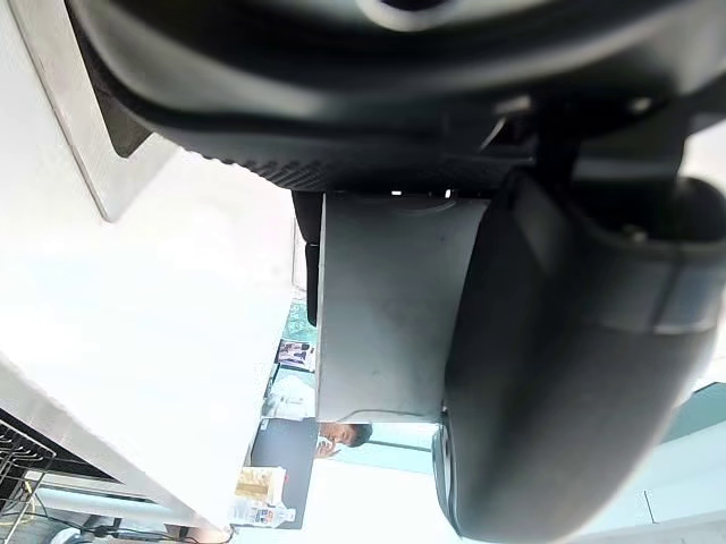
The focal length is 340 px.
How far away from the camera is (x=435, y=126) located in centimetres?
4.8

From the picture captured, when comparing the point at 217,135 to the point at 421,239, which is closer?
the point at 217,135

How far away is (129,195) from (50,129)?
0.185 ft

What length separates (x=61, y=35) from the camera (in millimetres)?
128

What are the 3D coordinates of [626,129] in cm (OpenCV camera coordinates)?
(3.2, -2.1, 4.4)

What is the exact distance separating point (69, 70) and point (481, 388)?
0.645 ft

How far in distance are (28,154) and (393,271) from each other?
15.2 centimetres

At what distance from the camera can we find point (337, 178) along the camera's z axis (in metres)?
0.072

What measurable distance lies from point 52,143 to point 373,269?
15.3cm

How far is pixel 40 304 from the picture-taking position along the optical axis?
14.6 centimetres

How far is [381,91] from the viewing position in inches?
1.72

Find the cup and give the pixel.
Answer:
[386,307]

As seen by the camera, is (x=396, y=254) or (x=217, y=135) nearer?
(x=217, y=135)

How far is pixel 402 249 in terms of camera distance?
0.085 m

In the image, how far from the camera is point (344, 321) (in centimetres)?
8.8

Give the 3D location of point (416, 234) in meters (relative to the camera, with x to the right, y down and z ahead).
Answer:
(0.009, -0.014, 0.085)

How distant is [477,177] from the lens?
6.8 cm

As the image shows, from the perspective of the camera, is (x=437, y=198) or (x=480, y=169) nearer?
(x=480, y=169)
